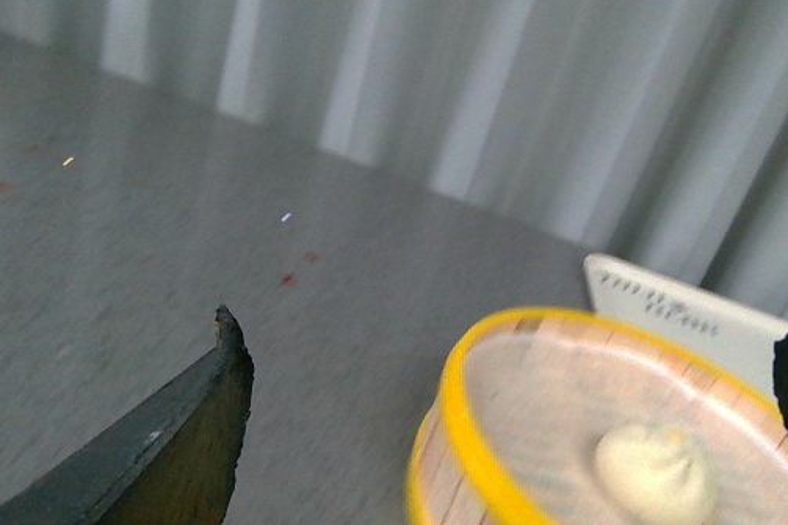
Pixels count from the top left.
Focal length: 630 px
1. need to line the fingers up with the yellow-rimmed wooden steamer basket at column 511, row 513, which way, left or right?
right
2. How far to go forward till I'm level with the yellow-rimmed wooden steamer basket at column 511, row 513, in centimetres?
6.3 cm
3. Does the hand have to go higher or lower in its camera image to point at the yellow-rimmed wooden steamer basket at column 511, row 513?
down
